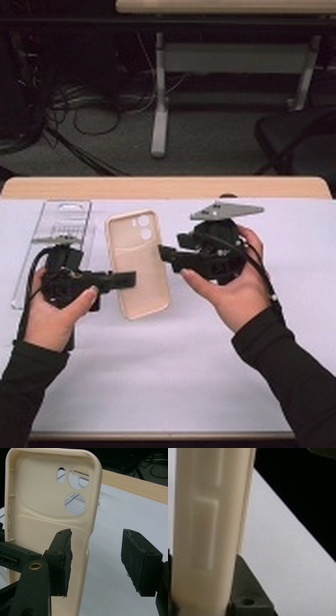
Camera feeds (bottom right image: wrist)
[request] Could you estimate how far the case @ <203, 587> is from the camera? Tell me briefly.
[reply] The depth of the case @ <203, 587> is 8.1 cm.
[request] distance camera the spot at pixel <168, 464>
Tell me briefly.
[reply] The spot at pixel <168, 464> lies at roughly 40.5 cm from the camera.
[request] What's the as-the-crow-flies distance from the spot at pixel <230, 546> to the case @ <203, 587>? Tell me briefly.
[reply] The straight-line distance between the spot at pixel <230, 546> and the case @ <203, 587> is 1.1 cm.
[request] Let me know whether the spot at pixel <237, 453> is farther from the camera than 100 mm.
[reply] no
